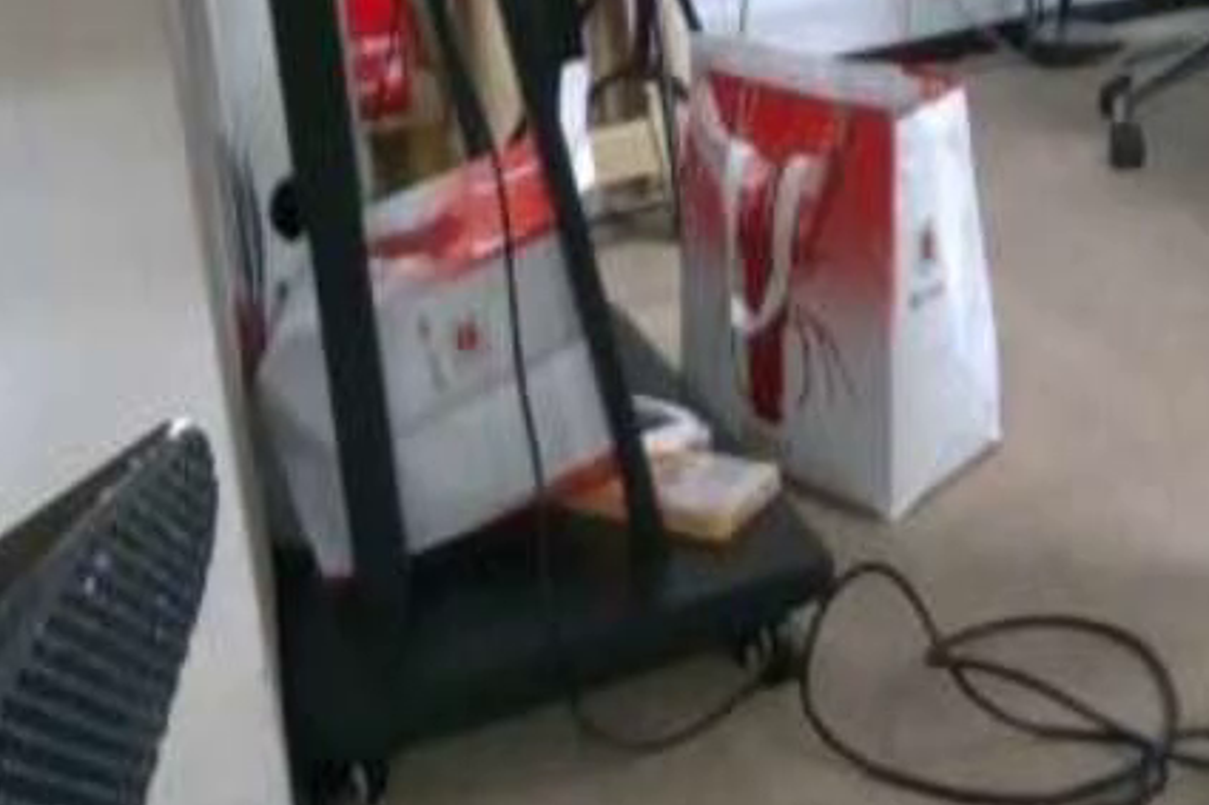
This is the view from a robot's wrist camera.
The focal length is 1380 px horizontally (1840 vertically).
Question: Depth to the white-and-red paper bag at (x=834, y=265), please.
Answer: 1267 mm

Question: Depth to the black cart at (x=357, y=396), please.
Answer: 991 mm

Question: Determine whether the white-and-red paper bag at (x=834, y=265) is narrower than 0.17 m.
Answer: no

